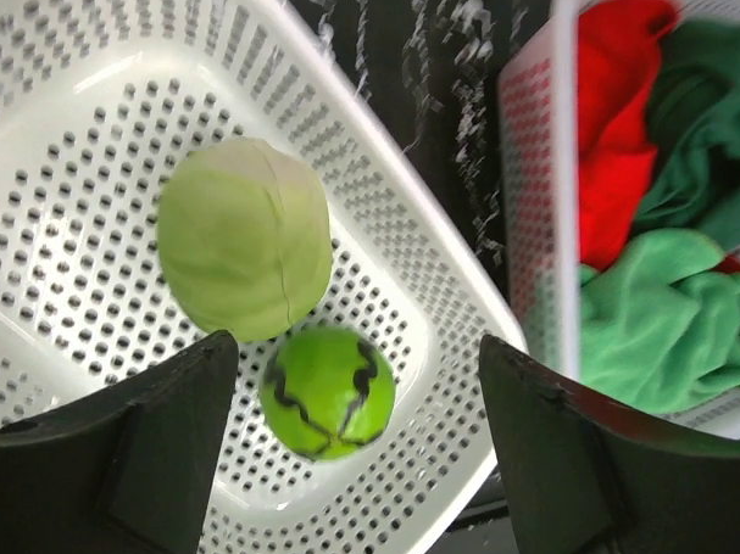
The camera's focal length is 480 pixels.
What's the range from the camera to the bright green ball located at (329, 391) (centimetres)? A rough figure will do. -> approximately 27 cm
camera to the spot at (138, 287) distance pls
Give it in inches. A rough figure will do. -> approximately 11 in
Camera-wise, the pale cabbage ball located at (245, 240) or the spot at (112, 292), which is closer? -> the pale cabbage ball located at (245, 240)
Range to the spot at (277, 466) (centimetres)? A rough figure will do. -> approximately 33 cm
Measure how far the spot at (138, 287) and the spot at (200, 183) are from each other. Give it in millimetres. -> approximately 102 mm
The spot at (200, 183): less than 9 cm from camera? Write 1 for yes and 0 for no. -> 0
